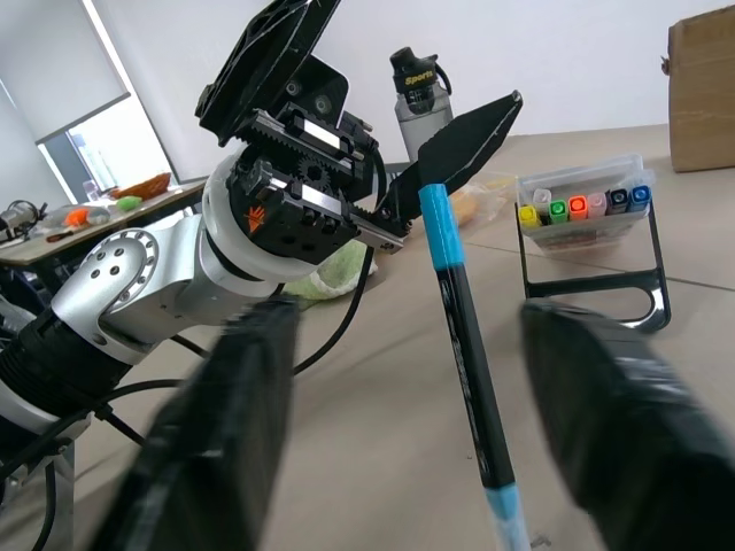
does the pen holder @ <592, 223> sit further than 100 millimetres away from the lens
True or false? true
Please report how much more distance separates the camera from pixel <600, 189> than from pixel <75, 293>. approximately 63 millimetres
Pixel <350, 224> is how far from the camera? approximately 192 millimetres
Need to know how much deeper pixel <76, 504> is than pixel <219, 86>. approximately 100 millimetres
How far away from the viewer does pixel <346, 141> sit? approximately 207 millimetres
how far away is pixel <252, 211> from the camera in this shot approximately 185 millimetres
